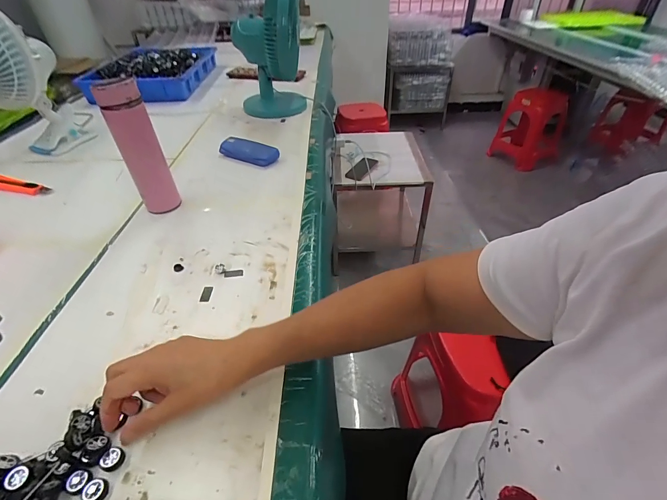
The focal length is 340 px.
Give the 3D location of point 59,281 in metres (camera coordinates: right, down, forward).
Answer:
(-0.438, 0.051, 0.541)

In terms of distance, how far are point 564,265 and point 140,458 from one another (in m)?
0.399

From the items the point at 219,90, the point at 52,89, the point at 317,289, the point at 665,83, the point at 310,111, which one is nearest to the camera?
the point at 317,289

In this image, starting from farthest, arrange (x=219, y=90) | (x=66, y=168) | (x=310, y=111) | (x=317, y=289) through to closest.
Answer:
(x=219, y=90)
(x=310, y=111)
(x=66, y=168)
(x=317, y=289)

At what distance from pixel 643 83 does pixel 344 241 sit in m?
1.412

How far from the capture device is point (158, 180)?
596 millimetres

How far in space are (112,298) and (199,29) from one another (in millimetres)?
2185

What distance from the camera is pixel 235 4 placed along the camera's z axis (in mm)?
2328

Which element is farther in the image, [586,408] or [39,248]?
[39,248]

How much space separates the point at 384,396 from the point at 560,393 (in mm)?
1026

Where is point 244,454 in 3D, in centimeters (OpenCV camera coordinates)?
(-8.6, 19.7, 32.7)

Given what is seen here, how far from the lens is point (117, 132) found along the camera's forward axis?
534 mm

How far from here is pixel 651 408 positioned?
16.2 centimetres

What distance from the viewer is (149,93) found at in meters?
1.137

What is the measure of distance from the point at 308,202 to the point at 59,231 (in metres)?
0.458

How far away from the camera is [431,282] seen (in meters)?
0.335

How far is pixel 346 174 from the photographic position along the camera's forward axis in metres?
1.301

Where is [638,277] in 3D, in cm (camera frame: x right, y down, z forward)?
(16.4, 1.5, 18.1)

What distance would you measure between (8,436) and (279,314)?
0.298 metres

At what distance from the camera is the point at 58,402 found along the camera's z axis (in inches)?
14.60

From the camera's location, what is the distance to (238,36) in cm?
93.8

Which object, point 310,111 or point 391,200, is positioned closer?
point 310,111

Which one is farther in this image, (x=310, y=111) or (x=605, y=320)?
(x=310, y=111)
